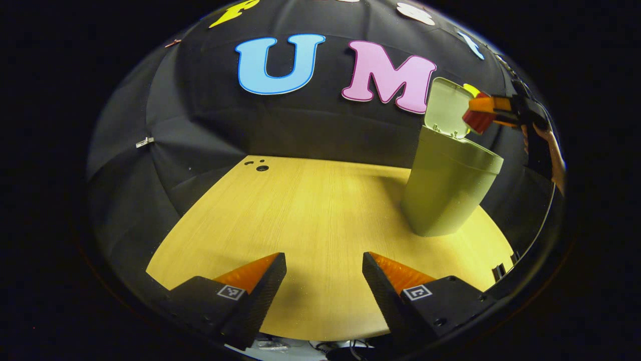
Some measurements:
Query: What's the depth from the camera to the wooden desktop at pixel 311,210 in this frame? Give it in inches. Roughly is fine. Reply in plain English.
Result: The depth is 17 inches.
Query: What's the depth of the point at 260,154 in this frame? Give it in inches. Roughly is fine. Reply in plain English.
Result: The depth is 28 inches.
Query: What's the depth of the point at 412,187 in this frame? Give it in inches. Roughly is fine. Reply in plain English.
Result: The depth is 16 inches.
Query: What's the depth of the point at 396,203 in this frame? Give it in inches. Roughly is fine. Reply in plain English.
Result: The depth is 19 inches.
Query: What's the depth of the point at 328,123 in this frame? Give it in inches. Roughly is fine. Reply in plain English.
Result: The depth is 23 inches.
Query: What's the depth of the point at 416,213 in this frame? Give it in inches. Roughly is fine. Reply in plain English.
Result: The depth is 14 inches.
